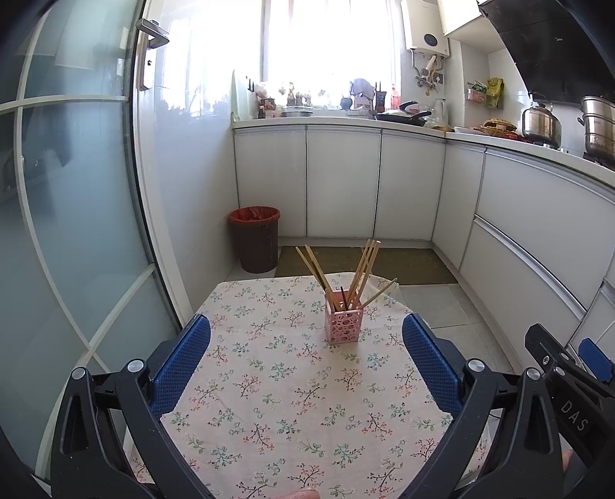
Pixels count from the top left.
Looking at this photo, is pixel (145, 253) farther from the camera than pixel (293, 256)? Yes or no?
Answer: no
What's the distance from my viewpoint to pixel (408, 235)? Tell me briefly.
Answer: It's roughly 1.39 metres from the lens.
Depth of pixel (318, 171) from the viewer? Tell me briefly.
Answer: The depth is 1.24 metres.
What's the distance from my viewpoint to pixel (476, 264)? Tell me briefly.
Answer: 0.90 metres or so.
How distant is pixel (476, 264) from pixel (408, 235)? Tell me briefly.
Answer: 0.54 metres
What is the true 3D distance from pixel (318, 171) to pixel (293, 256)? Tell me briefly.
Answer: Around 0.50 metres, point to point.
